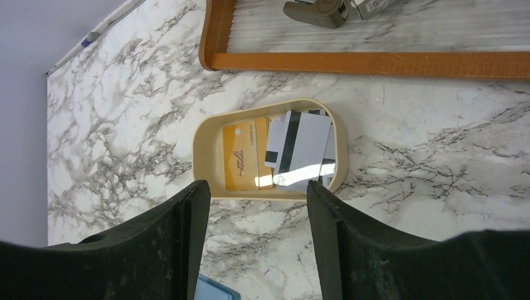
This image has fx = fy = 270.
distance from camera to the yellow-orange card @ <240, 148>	34.7 centimeters.
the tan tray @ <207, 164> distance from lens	35.8 centimeters.
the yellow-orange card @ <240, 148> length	8.5 centimeters.
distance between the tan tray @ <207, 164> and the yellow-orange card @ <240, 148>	5.0 centimeters.
